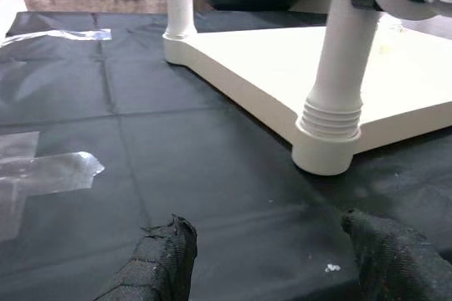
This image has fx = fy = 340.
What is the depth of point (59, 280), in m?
0.197
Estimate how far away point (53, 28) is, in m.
0.633
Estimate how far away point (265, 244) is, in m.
0.232
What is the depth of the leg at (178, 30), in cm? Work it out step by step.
Physical span ≈ 4.4 cm
Opposite edges: (166, 30), (196, 30)
Apparent span = 196 - 166 = 30 px
Depth = focal length × physical span / apparent span = 340 × 4.4 / 30 = 49.9 cm
